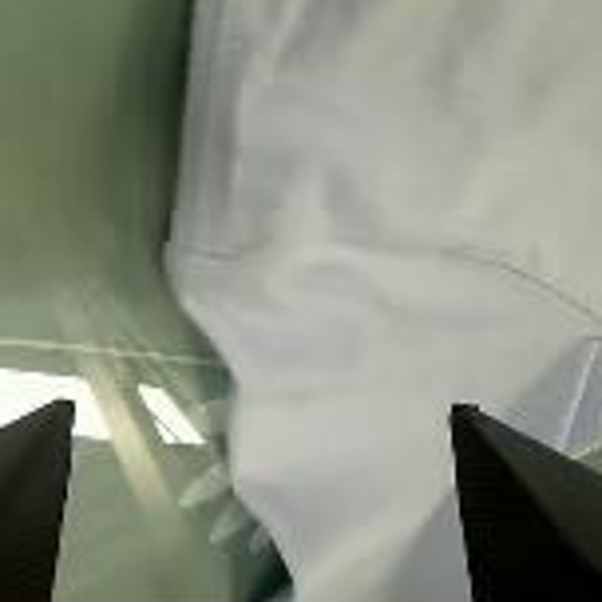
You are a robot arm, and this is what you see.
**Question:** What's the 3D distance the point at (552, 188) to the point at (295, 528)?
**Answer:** 136 mm

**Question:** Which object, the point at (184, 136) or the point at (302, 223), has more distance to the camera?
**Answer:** the point at (302, 223)

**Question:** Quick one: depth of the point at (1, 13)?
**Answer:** 162 mm

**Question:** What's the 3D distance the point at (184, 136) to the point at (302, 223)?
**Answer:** 48 mm

